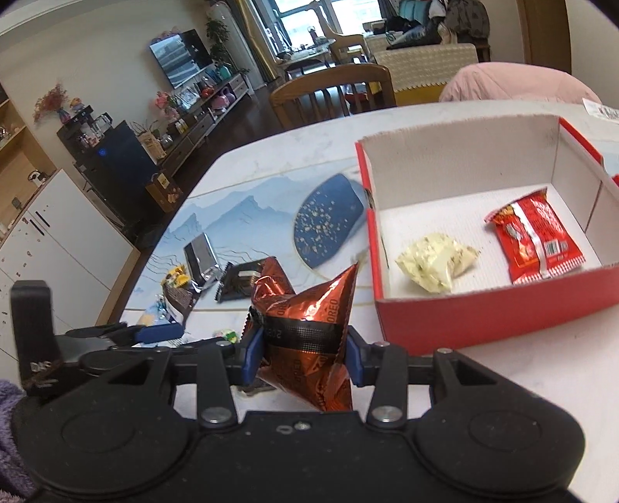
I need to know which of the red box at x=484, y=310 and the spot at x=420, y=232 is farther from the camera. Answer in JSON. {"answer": "spot at x=420, y=232"}
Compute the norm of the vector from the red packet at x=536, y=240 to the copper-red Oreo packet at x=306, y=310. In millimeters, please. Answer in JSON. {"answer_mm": 263}
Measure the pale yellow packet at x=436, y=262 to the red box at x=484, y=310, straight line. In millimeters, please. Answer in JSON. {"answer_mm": 83}
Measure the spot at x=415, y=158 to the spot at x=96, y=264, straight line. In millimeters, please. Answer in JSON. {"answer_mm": 2127}
